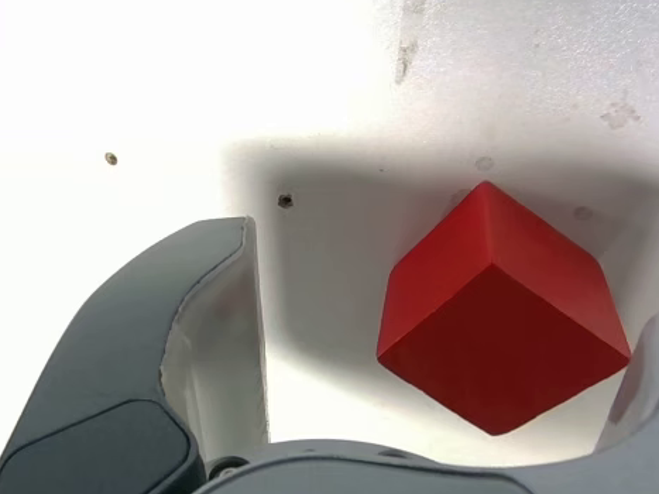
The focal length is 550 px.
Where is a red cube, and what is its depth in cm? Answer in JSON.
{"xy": [501, 308], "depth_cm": 11.8}
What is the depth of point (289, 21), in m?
0.137
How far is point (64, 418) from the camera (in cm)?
7.5
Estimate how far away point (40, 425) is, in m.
0.075
